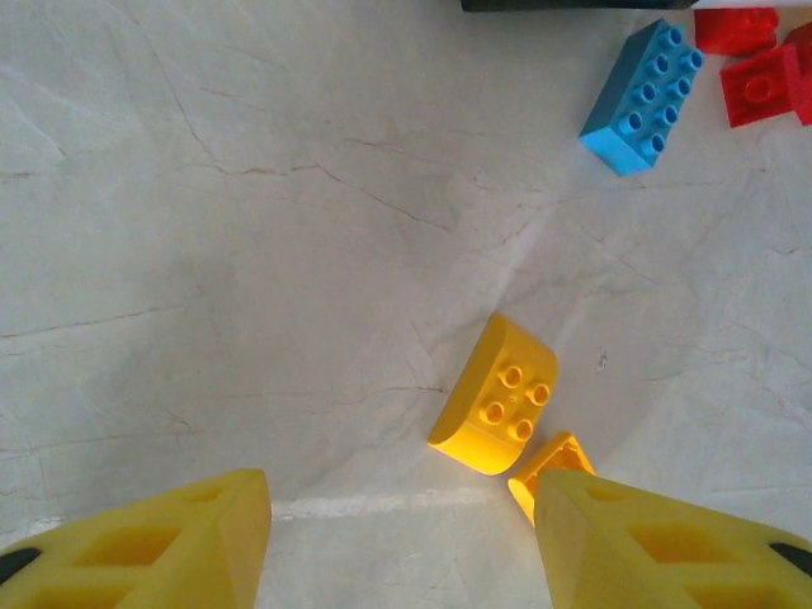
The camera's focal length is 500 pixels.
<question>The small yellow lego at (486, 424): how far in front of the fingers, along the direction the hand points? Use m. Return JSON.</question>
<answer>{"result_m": 0.088}</answer>
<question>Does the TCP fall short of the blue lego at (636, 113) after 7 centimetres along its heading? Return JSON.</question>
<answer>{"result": true}</answer>
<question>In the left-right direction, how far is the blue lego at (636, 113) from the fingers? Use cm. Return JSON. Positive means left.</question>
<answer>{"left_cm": -10.3}</answer>
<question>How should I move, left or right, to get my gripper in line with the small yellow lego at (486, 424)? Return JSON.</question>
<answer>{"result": "right"}</answer>
